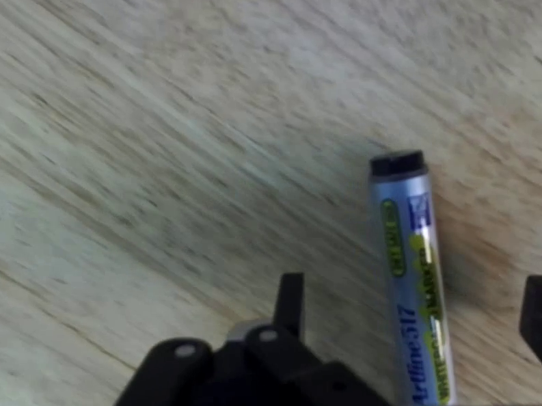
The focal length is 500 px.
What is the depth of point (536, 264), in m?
0.17
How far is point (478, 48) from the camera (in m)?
0.15
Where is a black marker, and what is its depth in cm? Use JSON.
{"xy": [417, 279], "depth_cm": 15.4}
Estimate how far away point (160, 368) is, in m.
0.11
